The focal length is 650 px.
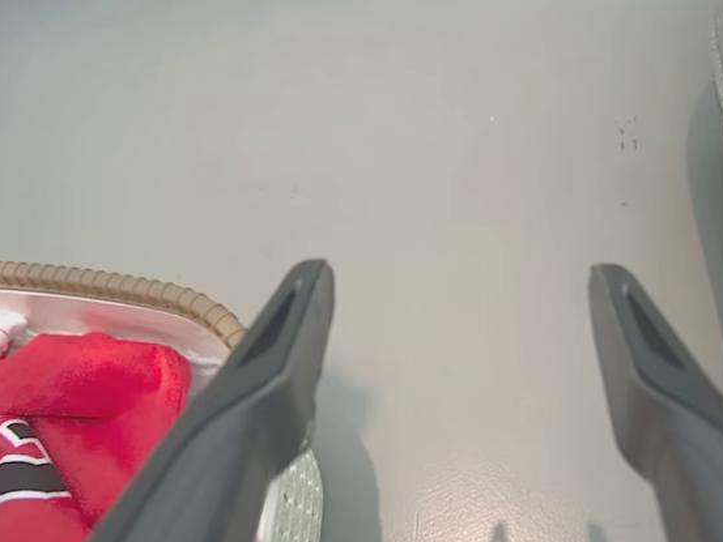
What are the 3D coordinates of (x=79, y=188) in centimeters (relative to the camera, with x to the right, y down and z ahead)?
(-21.5, -6.4, 51.5)

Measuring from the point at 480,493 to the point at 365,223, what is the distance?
0.188m

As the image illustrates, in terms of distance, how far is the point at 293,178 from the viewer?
1.553ft

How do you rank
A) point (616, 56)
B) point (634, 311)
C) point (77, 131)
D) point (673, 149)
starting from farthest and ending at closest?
point (77, 131) → point (616, 56) → point (673, 149) → point (634, 311)

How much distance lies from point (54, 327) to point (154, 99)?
289mm

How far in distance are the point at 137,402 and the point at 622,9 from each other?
1.462 ft

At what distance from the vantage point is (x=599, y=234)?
39.9 cm

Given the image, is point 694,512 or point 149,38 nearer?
point 694,512

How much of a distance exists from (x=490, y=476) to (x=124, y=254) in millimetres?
295

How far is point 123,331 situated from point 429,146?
0.830 ft

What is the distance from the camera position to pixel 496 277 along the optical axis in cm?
40.2

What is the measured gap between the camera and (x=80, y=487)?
0.799 ft

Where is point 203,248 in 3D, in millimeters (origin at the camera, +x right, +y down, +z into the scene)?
(-109, -16, 462)

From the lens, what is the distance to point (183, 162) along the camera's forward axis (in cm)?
50.4

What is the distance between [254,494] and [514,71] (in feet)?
1.491

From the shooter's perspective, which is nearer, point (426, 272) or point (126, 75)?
point (426, 272)

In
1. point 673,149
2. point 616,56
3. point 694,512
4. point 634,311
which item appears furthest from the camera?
point 616,56

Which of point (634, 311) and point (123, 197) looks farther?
point (123, 197)

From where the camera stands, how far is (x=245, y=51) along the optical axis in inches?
21.58

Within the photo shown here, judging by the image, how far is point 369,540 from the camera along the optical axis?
35.1cm

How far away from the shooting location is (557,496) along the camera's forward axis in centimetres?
33.8

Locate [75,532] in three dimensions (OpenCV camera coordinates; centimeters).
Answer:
(-9.7, 8.9, 23.6)

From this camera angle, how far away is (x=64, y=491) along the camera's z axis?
0.801 feet
